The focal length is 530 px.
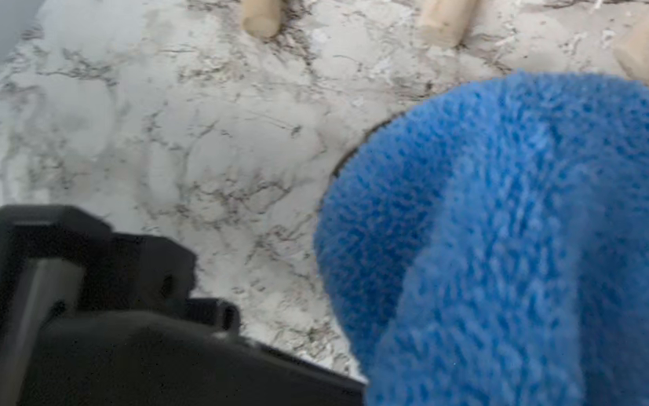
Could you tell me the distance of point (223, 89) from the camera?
14.81 inches

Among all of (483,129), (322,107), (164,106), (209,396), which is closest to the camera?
(483,129)

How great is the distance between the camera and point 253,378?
0.11m

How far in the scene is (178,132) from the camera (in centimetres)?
38.9

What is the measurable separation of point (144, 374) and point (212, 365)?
0.01 metres

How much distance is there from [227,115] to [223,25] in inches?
2.97

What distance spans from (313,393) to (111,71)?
0.41 m

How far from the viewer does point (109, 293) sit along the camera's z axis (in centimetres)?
13.7

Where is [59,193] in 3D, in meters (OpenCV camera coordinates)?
(-0.180, -0.010, 0.446)

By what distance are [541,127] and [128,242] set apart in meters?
0.10

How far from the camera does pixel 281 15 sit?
1.168ft

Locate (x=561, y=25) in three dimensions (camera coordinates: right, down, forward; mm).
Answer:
(116, -82, 235)

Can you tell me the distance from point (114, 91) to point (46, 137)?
71 millimetres

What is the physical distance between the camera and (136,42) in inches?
18.03

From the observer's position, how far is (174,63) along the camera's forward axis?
41.9 centimetres

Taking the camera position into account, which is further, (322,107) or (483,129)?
(322,107)

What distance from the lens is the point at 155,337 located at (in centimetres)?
10.7

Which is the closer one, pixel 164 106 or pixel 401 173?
pixel 401 173

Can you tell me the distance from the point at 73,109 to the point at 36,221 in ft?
1.26

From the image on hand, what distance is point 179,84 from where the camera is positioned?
406 mm

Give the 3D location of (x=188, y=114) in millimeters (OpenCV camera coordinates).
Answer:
(-85, -58, 389)

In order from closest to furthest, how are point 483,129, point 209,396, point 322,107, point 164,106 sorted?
point 483,129, point 209,396, point 322,107, point 164,106
